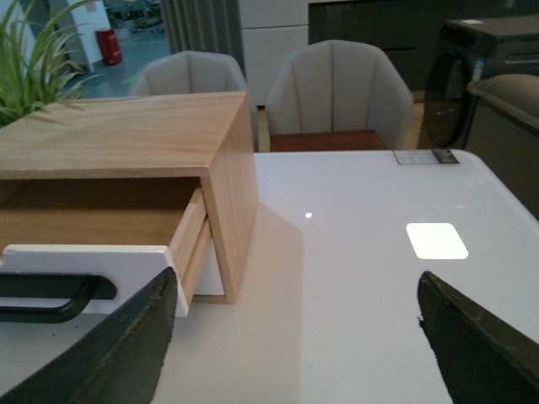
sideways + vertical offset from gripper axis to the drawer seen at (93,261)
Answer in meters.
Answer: 0.149 meters to the left and 0.102 meters down.
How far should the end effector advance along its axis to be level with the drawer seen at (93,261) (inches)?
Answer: 5.2 inches.
